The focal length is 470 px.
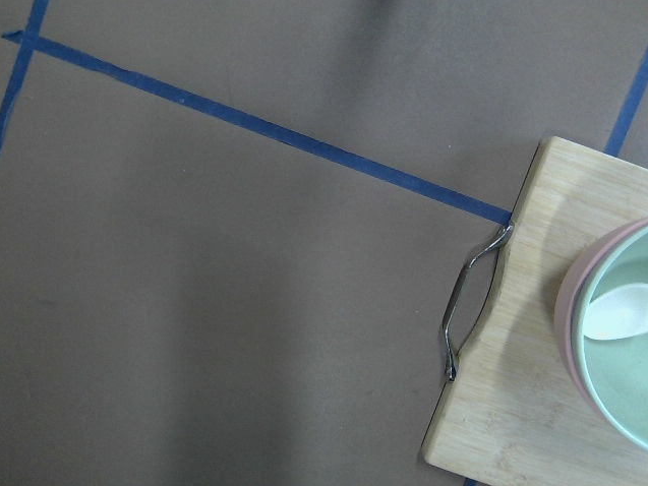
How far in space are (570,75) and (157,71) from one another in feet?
0.920

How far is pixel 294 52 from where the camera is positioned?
0.319m

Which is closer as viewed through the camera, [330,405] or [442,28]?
[442,28]

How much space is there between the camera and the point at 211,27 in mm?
318

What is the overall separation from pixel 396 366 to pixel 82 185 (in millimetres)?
254

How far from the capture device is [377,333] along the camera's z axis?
334 millimetres

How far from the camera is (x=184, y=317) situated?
13.18 inches

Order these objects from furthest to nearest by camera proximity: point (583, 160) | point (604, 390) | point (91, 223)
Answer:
point (91, 223) > point (583, 160) > point (604, 390)

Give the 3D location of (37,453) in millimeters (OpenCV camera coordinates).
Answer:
(-211, 155, 345)

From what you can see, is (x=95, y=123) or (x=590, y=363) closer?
(x=590, y=363)

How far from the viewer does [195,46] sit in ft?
1.047

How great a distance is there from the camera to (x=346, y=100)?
1.052 ft

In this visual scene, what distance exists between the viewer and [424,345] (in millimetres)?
333

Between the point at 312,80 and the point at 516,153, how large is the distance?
5.81 inches

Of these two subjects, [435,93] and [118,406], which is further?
[118,406]

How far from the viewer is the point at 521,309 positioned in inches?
12.45

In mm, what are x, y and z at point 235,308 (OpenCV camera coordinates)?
(-63, 47, 334)

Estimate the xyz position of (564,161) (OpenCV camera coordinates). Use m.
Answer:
(0.157, -0.054, 0.307)

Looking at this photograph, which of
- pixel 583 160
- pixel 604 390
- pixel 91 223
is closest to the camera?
pixel 604 390

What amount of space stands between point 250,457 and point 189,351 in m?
0.089

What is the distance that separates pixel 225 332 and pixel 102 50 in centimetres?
21.2

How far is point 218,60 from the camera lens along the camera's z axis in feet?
1.049

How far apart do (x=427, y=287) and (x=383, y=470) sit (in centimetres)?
13.8
